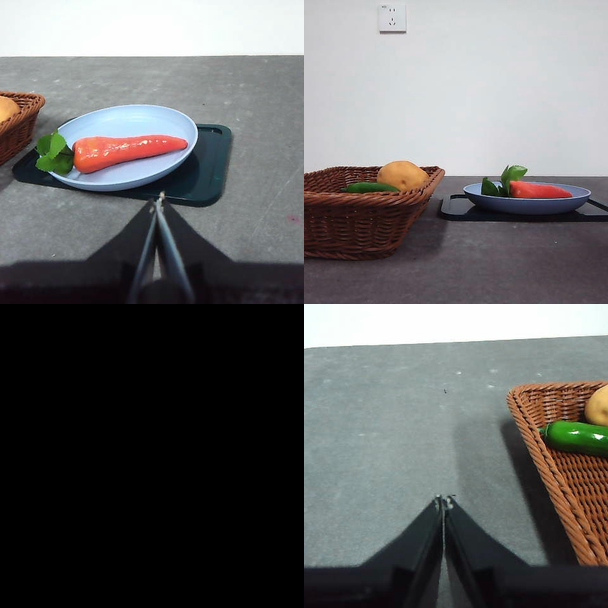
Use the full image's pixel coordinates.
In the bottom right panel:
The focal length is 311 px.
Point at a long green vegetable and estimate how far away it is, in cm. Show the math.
Location: (600, 442)
Endpoints: (596, 455), (603, 427)
Apparent size = √((603 − 596)² + (455 − 427)²) = 29 px
True size ≈ 3.0 cm
Distance from the camera = focal length × true size / apparent size = 311 × 3.0 / 29 = 32.2 cm
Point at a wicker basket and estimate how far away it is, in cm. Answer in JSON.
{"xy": [541, 457], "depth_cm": 24.9}
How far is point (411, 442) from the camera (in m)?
0.387
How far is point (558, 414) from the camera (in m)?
0.378
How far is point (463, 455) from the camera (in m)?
0.362
